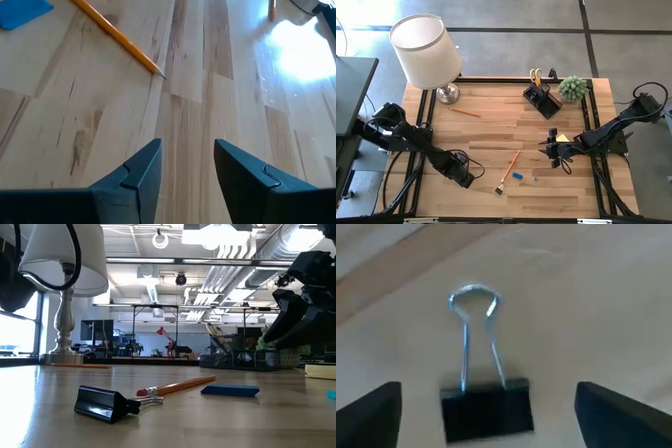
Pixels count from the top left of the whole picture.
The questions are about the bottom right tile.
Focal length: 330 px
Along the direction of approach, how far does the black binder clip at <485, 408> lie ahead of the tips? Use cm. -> 2.2 cm
